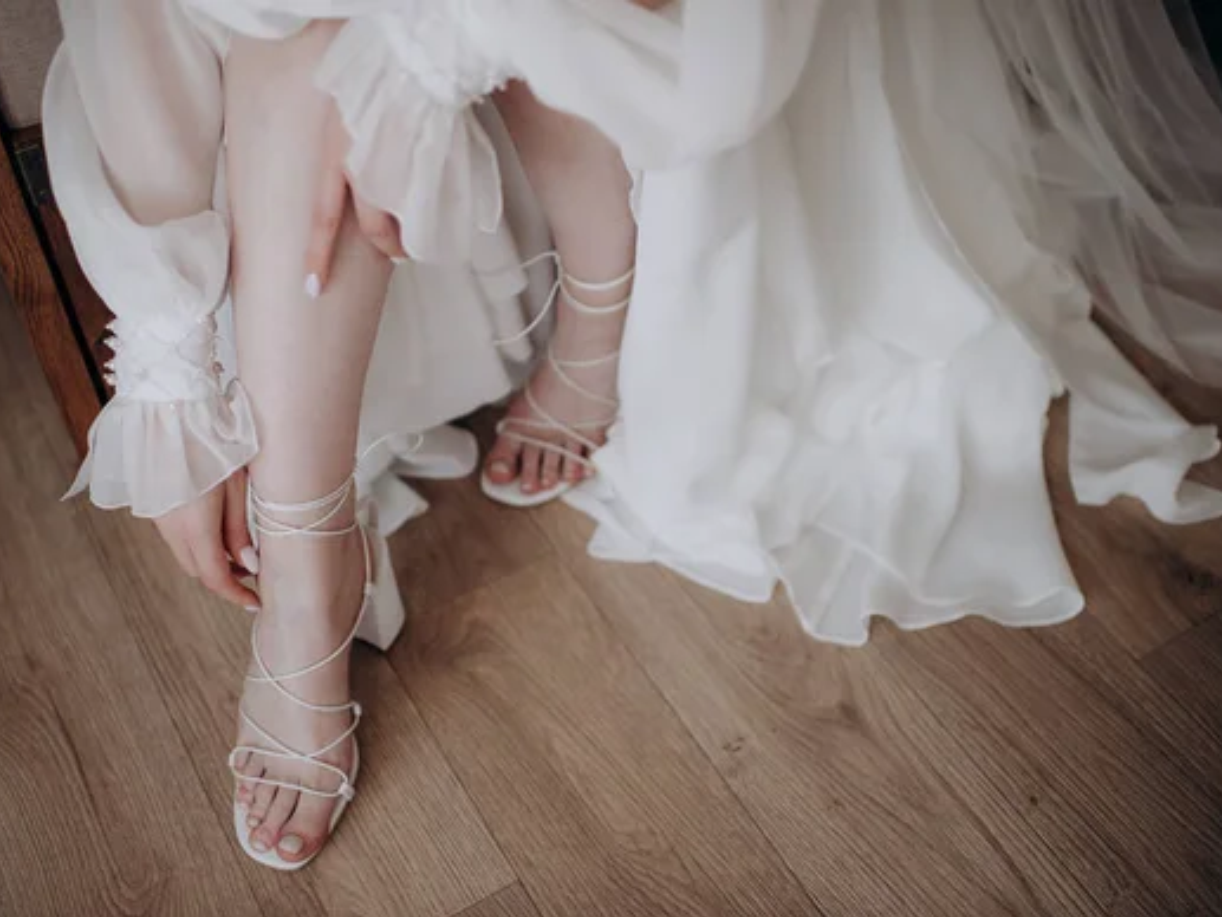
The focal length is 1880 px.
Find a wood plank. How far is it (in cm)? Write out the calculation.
Location: (462, 544)
Endpoints: (398, 570), (530, 518)
Size in pixels = sqrt((530 - 398)^2 + (570 - 518)^2) = 142 px
Actual size: about 10.2 cm
Distance from the camera = focal length * actual size / size in pixels = 1880 * 10.2 / 142 = 135.0 cm
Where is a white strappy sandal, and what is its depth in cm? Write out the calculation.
Location: (362, 627)
Endpoints: (282, 868), (353, 476)
Size in pixels = sqrt((353 - 282)^2 + (868 - 476)^2) = 398 px
Actual size: about 26.6 cm
Distance from the camera = focal length * actual size / size in pixels = 1880 * 26.6 / 398 = 125.6 cm
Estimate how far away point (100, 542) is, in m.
1.353
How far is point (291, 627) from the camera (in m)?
1.182
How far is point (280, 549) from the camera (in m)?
1.156
